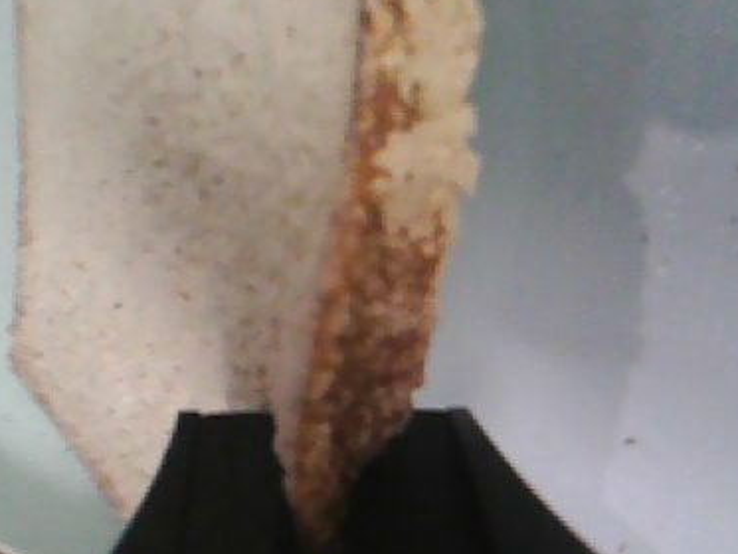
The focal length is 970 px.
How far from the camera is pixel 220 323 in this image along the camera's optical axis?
13.5 cm

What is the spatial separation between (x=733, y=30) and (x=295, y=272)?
0.213 ft

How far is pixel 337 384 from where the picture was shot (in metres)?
0.108

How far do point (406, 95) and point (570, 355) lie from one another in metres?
0.066

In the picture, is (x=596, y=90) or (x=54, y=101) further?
(x=54, y=101)

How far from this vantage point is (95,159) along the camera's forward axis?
15.4 cm

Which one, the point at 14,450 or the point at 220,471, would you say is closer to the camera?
the point at 220,471

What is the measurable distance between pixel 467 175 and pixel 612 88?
0.085ft

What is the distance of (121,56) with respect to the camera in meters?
0.139

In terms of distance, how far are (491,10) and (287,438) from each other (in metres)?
0.072

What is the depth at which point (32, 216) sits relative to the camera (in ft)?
0.567

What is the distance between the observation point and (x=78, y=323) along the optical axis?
6.44 inches

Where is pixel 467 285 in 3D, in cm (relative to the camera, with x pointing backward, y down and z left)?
(-15.7, 0.1, -1.6)

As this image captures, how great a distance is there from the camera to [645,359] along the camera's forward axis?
5.71 inches

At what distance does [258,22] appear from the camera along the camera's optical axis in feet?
0.362

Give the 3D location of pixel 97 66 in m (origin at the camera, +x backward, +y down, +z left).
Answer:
(-0.148, -0.033, 0.042)

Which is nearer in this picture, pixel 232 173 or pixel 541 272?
pixel 232 173

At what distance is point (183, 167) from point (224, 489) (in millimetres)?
46

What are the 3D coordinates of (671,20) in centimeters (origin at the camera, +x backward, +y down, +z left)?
(-13.2, -3.4, -4.0)

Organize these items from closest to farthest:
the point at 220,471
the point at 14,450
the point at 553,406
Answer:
the point at 220,471 → the point at 553,406 → the point at 14,450

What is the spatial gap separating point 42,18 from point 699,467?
0.409 feet

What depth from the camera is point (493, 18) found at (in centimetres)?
14.5

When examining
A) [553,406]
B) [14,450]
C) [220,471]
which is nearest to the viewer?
[220,471]
